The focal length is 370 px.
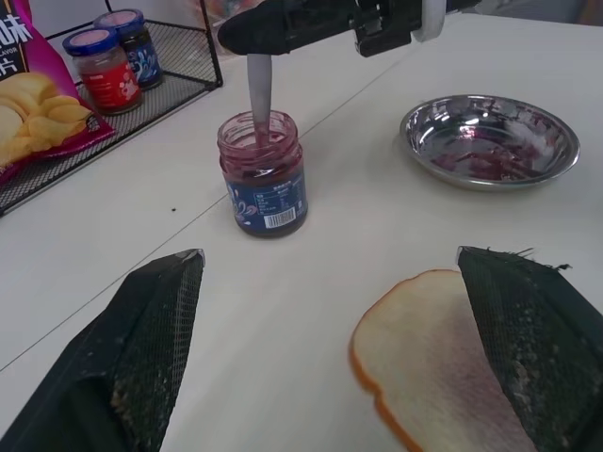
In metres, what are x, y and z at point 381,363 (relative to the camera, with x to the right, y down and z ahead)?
(0.041, 0.070, 0.192)

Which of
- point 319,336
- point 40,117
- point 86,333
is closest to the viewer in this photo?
point 86,333

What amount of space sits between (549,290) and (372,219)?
216mm

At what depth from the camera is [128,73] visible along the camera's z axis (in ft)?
1.395

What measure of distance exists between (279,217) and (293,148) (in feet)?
0.162

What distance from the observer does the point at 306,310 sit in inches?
9.18

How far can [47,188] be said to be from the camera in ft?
1.147

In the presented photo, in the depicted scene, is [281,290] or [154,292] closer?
[154,292]

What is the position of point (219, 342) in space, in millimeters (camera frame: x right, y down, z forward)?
(-49, 68, 222)

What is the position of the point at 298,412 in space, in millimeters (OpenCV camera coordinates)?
(-2, 95, 190)

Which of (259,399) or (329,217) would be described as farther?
(329,217)

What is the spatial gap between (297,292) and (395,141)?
7.51 inches

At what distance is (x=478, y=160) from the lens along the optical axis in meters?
0.324

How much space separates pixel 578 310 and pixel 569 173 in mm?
301

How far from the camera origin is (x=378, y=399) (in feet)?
0.605

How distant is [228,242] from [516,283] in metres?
0.228

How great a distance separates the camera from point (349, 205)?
11.72 inches

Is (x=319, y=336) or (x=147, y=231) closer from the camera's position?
(x=319, y=336)

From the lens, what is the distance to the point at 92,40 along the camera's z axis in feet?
1.278

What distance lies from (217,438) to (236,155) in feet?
0.513

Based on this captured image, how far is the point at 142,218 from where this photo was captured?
1.007 ft

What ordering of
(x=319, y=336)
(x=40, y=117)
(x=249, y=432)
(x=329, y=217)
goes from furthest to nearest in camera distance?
(x=40, y=117) → (x=329, y=217) → (x=319, y=336) → (x=249, y=432)

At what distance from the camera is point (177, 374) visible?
80 mm
